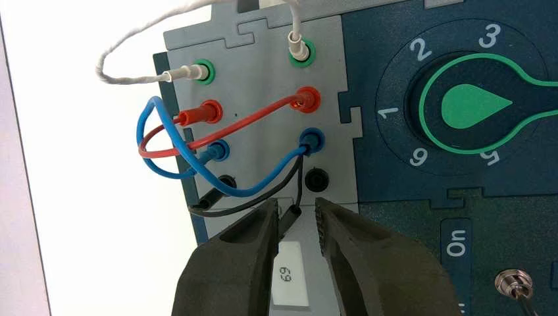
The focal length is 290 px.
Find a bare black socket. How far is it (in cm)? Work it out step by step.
Pixel: (316, 180)
Edge pixels: (304, 180), (329, 180)
Apparent size = 329 − 304 = 25 px
Actual size ≈ 1.4 cm
Depth = focal length × actual size ÷ apparent size = 290 × 1.4 ÷ 25 = 16.2 cm
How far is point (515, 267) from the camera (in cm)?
14.9
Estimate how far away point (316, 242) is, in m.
0.174
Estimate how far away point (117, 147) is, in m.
0.294
